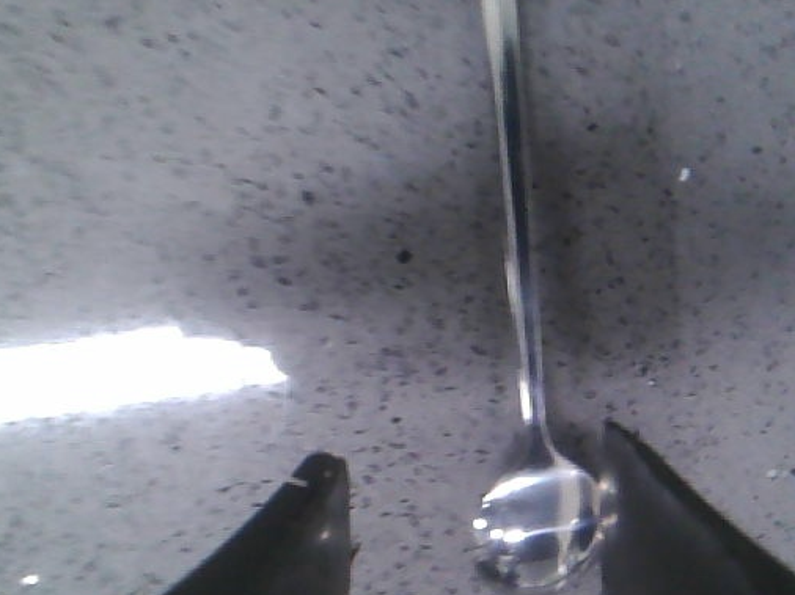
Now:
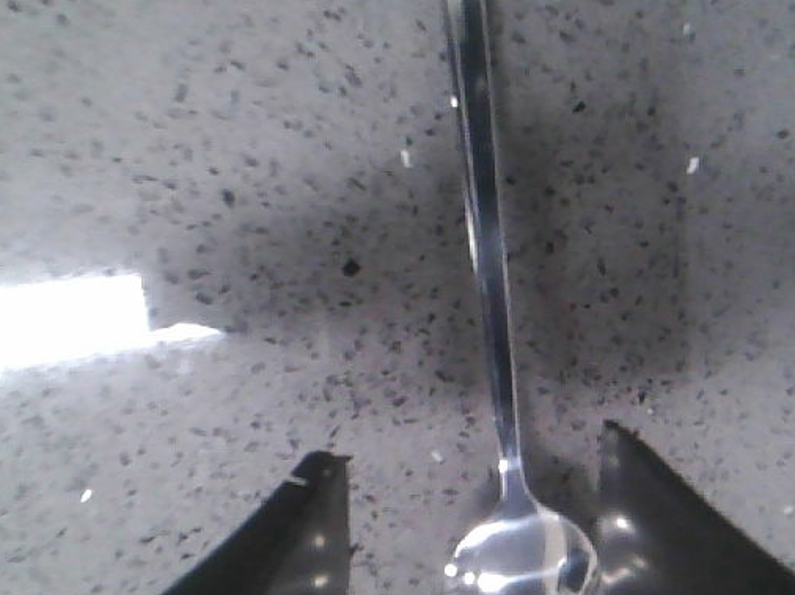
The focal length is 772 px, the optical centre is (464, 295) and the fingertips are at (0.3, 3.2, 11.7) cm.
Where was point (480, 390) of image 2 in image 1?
[508, 362]
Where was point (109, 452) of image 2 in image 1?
[198, 412]
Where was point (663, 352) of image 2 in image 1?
[662, 332]
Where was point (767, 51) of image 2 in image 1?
[743, 83]
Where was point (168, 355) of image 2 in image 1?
[252, 329]
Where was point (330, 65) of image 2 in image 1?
[394, 91]
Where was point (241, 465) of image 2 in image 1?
[307, 424]
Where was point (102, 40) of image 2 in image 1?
[215, 70]
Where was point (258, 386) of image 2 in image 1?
[324, 356]
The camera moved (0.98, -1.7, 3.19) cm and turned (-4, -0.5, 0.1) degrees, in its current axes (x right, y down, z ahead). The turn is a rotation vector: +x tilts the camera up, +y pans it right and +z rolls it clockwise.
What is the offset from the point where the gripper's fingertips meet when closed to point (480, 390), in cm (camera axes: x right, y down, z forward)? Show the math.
In image 1: (508, 362)
Lens distortion: small
Corrected for the turn = (508, 362) rotated by (4, 0.5, -0.1) degrees = (515, 308)
Parallax in y = 308 − 390 = -82 px
Pixels from centre = 308 − 295 = 13 px
Depth = (focal length × move down − pixels from centre × move ahead) ÷ parallax = (772 × (-1.7) − 13 × 3.19) ÷ (-82) = (-1312.4 − 41.47) ÷ (-82) = -1353.87 ÷ (-82) = 16.5 cm
Right of the camera = (x − centre x) × depth ÷ focal length = (480 − 464) × 16.5 ÷ 772 = 0.3 cm
Down from the camera = (y − centre y) × depth ÷ focal length = (390 − 295) × 16.5 ÷ 772 = 2.0 cm
Offset = (right, down, depth) − fingertips = (0.3, 2.0, 16.5) − (0.3, 3.2, 11.7) = (0.0, -1.2, 4.8) cm
If I closed now, would that point be between the fingertips? no
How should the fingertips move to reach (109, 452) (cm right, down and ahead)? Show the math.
In image 1: (198, 412)
Lens distortion: small
Corrected for the turn = (198, 412) rotated by (4, 0.5, -0.1) degrees = (208, 358)
Parallax in x = 208 − 109 = 99 px
Pixels from centre = 208 − 464 = -256 px
Depth = (focal length × move right − pixels from centre × move ahead) ÷ parallax = (772 × 0.98 − (-256) × 3.19) ÷ 99 = (756.56 − (-816.64)) ÷ 99 = 1573.2 ÷ 99 = 15.9 cm
Right of the camera = (x − centre x) × depth ÷ focal length = (109 − 464) × 15.9 ÷ 772 = -7.3 cm
Down from the camera = (y − centre y) × depth ÷ focal length = (452 − 295) × 15.9 ÷ 772 = 3.2 cm
Offset = (right, down, depth) − fingertips = (-7.3, 3.2, 15.9) − (0.3, 3.2, 11.7) = (-7.6, 0.0, 4.2) cm
If I closed now, would that point be between the fingertips? no
